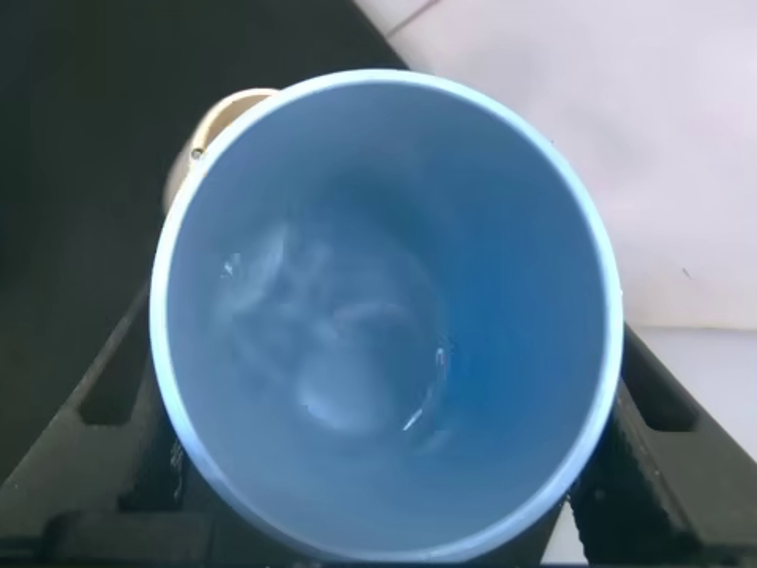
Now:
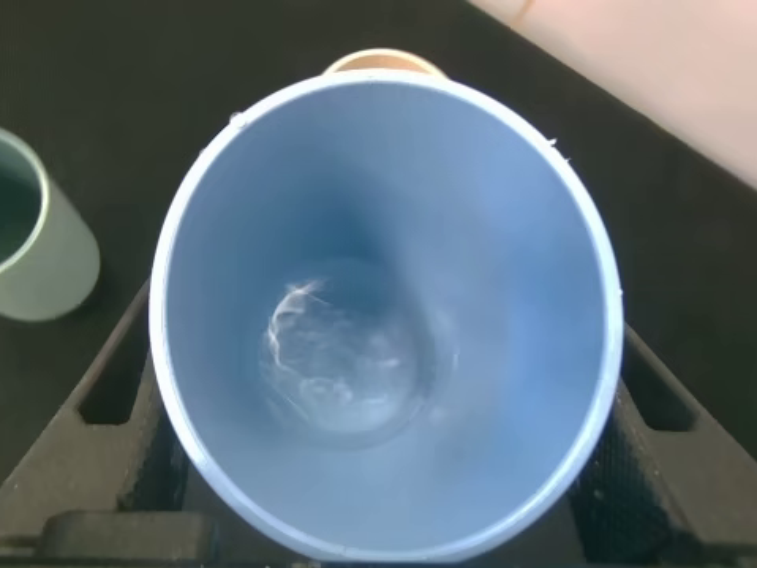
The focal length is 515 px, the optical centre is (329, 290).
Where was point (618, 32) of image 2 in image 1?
[478, 78]
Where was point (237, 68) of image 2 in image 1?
[92, 21]
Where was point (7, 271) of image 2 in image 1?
out of view
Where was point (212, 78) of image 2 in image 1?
[57, 27]
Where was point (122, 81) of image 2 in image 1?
out of view
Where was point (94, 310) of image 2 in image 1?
out of view
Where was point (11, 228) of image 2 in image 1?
out of view
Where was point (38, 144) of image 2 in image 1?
out of view
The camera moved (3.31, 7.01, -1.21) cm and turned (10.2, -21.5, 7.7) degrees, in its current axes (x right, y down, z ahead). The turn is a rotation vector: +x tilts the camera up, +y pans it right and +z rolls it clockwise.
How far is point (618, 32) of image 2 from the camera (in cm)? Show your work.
In image 1: (478, 78)
Lens distortion: small
Corrected for the turn = (478, 78) rotated by (-10.2, 21.5, -7.7) degrees = (675, 117)
Shift in y = 117 - 32 = 85 px
Pixels from centre = 117 - 290 = -173 px
Depth = (focal length * move down - pixels from centre * move ahead) / shift = (515 * 7.01 - (-173) * (-1.21)) / 85 = (3610.15 - 209.33) / 85 = 3400.82 / 85 = 40.0 cm
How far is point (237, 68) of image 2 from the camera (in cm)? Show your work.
In image 1: (92, 21)
Lens distortion: small
Corrected for the turn = (92, 21) rotated by (-10.2, 21.5, -7.7) degrees = (285, 165)
Shift in y = 165 - 68 = 97 px
Pixels from centre = 165 - 290 = -125 px
Depth = (focal length * move down - pixels from centre * move ahead) / shift = (515 * 7.01 - (-125) * (-1.21)) / 97 = (3610.15 - 151.25) / 97 = 3458.9 / 97 = 35.7 cm
